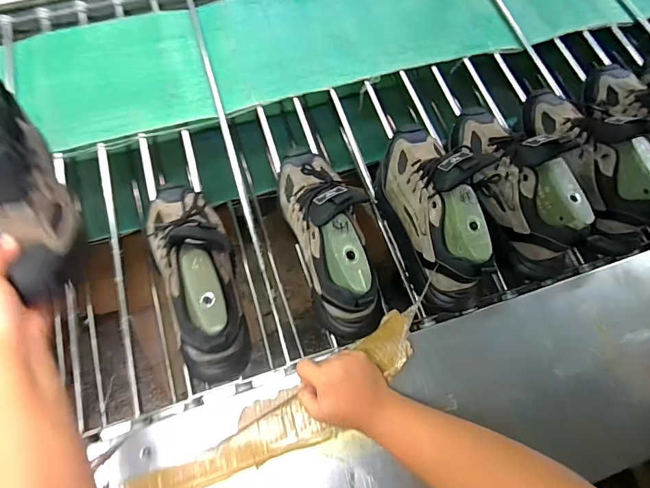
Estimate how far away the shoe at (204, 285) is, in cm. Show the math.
Edge pixels: (171, 186), (230, 380)
True span parallel to the image plane ≈ 26.0 cm
Span in pixels = √((230 − 171)² + (380 − 186)²) = 203 px
Focal length ≈ 390 px
Depth = focal length × true span ÷ span in pixels = 390 × 26.0 ÷ 203 = 50.0 cm
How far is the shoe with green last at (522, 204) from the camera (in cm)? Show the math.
Edge pixels: (473, 106), (554, 278)
True span parallel to the image plane ≈ 28.3 cm
Span in pixels = √((554 − 473)² + (278 − 106)²) = 190 px
Depth = focal length × true span ÷ span in pixels = 390 × 28.3 ÷ 190 = 58.1 cm
